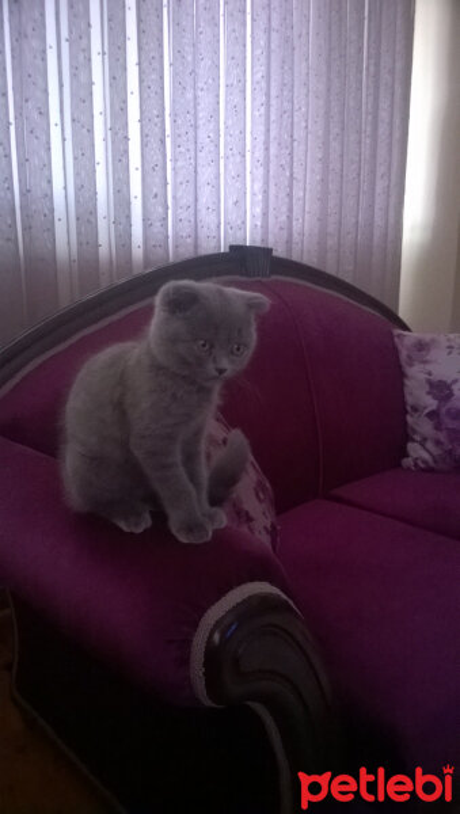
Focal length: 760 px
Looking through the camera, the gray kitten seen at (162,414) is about 81.9 cm away.
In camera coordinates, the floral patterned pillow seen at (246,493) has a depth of 103.3 cm.
